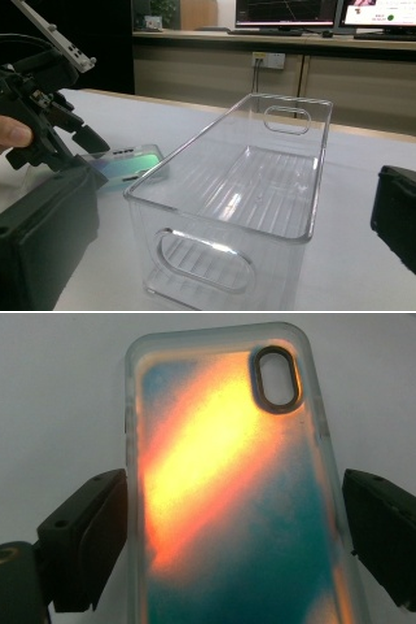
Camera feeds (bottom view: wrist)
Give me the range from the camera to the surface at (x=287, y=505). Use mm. About 87 mm from the camera.
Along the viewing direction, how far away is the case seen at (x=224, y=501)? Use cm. Looks like 8.8 cm.
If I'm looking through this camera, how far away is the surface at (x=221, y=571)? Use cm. About 8.3 cm from the camera.
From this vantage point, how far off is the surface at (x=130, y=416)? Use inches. It's roughly 3.9 in from the lens.
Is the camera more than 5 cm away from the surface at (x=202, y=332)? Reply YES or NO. YES
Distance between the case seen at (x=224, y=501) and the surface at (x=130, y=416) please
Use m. That's roughly 0.044 m.
